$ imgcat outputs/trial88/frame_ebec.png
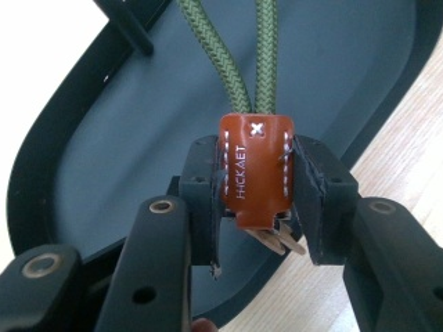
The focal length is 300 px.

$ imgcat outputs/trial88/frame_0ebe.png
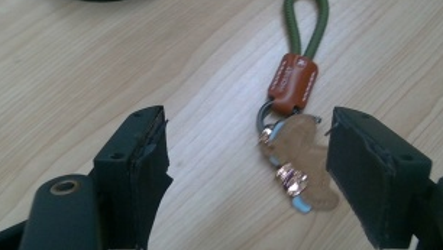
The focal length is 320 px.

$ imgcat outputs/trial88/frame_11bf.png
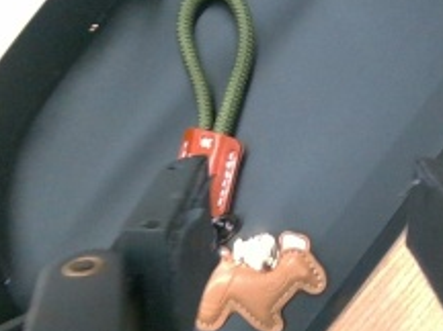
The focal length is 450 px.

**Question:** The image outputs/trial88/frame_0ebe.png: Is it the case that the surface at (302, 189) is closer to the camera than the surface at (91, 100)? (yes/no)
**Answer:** Yes

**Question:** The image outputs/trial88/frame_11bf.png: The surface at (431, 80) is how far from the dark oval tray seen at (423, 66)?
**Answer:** Approx. 0.3in

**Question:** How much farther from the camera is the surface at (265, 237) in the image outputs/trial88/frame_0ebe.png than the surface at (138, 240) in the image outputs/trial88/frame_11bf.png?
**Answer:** 3.9in

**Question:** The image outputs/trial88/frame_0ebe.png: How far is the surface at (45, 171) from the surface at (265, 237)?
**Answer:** Approx. 5.6in

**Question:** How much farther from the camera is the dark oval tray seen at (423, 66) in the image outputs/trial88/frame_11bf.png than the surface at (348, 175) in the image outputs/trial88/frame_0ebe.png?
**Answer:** 3.1in

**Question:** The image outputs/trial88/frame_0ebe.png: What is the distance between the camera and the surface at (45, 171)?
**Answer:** Approx. 7.8in

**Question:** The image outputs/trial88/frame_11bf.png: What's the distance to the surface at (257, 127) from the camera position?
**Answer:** Approx. 7.4in

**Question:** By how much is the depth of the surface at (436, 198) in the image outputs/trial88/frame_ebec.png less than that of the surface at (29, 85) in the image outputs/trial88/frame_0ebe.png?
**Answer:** 1.7in

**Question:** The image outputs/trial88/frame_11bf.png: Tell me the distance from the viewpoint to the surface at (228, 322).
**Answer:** Approx. 7.0in

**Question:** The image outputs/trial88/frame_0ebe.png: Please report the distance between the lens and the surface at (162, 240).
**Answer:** Approx. 7.2in

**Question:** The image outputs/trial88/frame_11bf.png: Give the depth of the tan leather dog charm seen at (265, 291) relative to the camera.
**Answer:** Approx. 6.7in

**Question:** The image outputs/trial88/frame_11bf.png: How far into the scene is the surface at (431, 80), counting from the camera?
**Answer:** Approx. 7.0in

